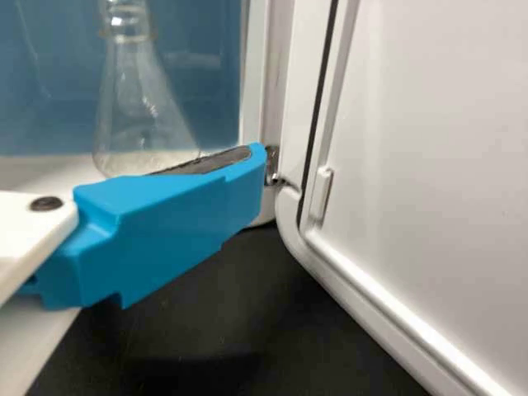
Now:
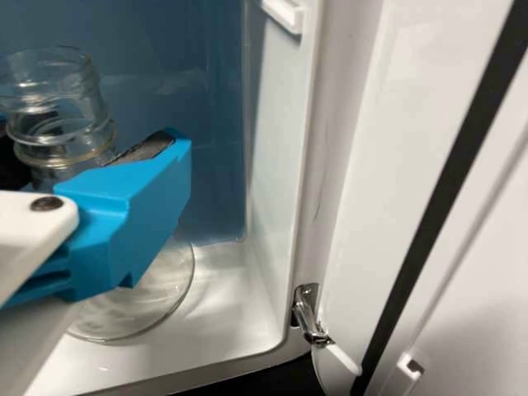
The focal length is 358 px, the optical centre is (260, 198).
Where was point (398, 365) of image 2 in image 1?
[319, 171]
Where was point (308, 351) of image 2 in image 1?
[276, 222]
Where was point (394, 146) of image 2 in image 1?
[311, 13]
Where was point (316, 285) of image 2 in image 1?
[278, 145]
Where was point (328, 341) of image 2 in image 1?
[283, 182]
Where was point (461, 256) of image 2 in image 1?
[342, 74]
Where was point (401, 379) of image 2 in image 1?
[321, 181]
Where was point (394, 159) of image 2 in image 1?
[311, 21]
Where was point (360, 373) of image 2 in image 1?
[300, 196]
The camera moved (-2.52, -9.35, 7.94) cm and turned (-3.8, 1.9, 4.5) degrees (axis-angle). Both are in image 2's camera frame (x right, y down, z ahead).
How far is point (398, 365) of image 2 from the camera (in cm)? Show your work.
Same point in image 1: (319, 171)
Lens distortion: small
Corrected for the turn = (319, 171) rotated by (3.8, -1.9, -4.5) degrees = (304, 143)
Disparity in y = 143 - 365 = -222 px
Pixels from centre = 143 - 198 = -55 px
Depth = (focal length * move down - pixels from centre * move ahead) / disparity = (358 * (-9.35) - (-55) * 7.94) / (-222) = (-3347.3 - (-436.7)) / (-222) = -2910.6 / (-222) = 13.1 cm
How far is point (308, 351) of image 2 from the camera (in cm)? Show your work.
Same point in image 1: (276, 222)
Lens distortion: small
Corrected for the turn = (276, 222) rotated by (3.8, -1.9, -4.5) degrees = (265, 197)
Disparity in y = 197 - 351 = -154 px
Pixels from centre = 197 - 198 = -1 px
Depth = (focal length * move down - pixels from centre * move ahead) / disparity = (358 * (-9.35) - (-1) * 7.94) / (-154) = (-3347.3 - (-7.94)) / (-154) = -3339.36 / (-154) = 21.7 cm
